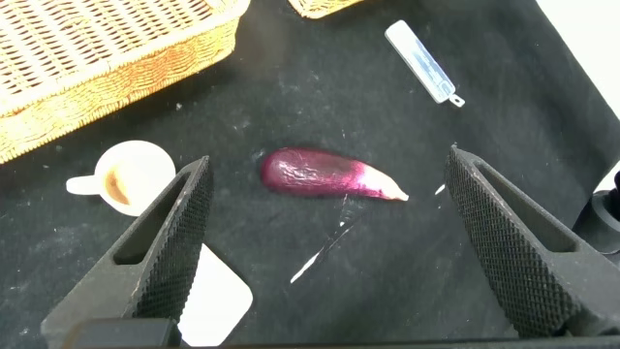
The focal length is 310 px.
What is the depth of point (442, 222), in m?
0.381
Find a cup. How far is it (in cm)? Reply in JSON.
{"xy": [134, 169], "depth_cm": 25.3}
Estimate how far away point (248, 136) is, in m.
0.317
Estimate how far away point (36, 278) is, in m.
0.226
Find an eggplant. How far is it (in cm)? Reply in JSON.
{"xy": [308, 173], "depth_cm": 29.4}
